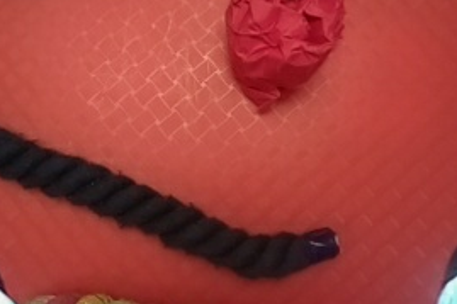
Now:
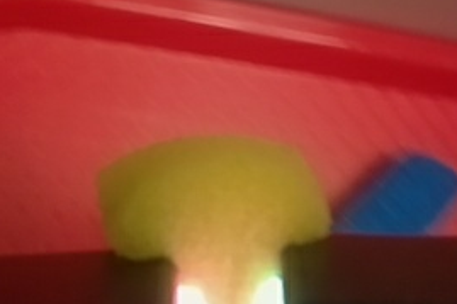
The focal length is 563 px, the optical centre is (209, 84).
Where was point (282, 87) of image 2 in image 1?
out of view
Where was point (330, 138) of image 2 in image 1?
out of view
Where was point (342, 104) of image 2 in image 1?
out of view
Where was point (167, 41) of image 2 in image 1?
out of view
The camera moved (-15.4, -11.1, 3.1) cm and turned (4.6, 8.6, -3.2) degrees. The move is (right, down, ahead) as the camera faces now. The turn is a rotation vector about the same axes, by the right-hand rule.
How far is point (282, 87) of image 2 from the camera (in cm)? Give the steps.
In image 1: out of view, so can't triangulate
Depth by eye ≈ 21.5 cm
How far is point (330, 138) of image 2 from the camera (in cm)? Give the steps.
In image 1: out of view, so can't triangulate
Depth by eye ≈ 21.3 cm
